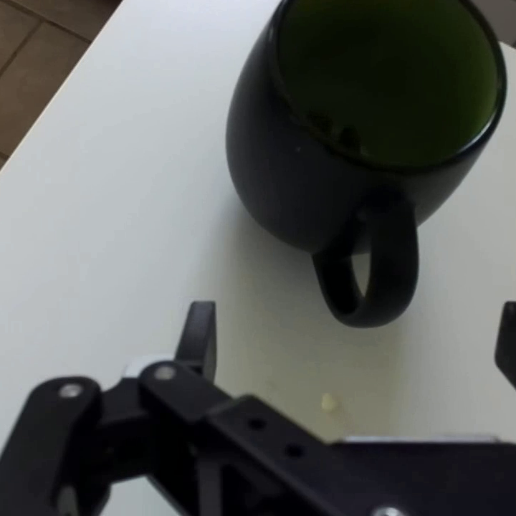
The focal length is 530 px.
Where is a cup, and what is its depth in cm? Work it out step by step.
Location: (370, 94)
Edge pixels: (239, 80), (456, 186)
Apparent span = √((456 - 239)² + (186 - 80)²) = 242 px
Physical span ≈ 9.2 cm
Distance = focal length × physical span / apparent span = 530 × 9.2 / 242 = 20.1 cm
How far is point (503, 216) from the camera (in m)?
0.30
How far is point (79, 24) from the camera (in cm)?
111.7
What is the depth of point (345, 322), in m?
0.22
